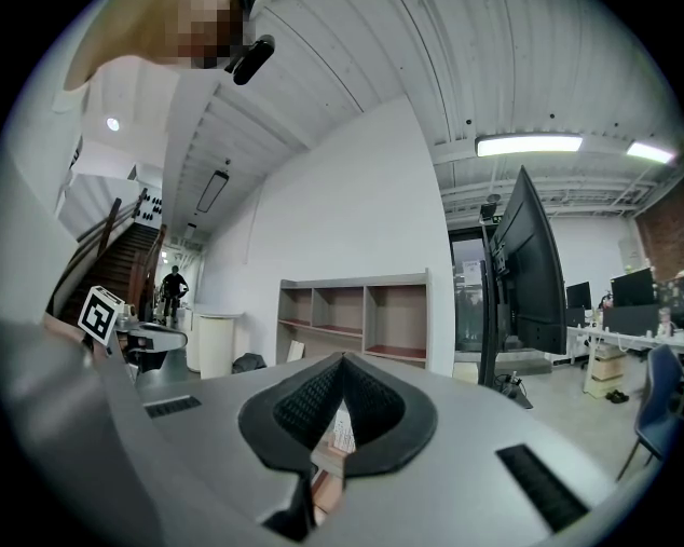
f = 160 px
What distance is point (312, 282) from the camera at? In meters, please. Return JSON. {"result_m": 1.0}
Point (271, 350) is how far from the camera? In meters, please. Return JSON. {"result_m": 1.2}
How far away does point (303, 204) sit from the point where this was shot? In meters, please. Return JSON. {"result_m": 1.3}
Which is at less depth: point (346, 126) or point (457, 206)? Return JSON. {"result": "point (346, 126)"}
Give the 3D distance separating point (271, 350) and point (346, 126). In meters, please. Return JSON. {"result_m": 2.1}
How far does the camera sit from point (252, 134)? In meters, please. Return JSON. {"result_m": 1.4}
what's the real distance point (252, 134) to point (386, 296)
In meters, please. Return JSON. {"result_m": 2.2}
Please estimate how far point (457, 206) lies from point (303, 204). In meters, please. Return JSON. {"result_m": 2.7}
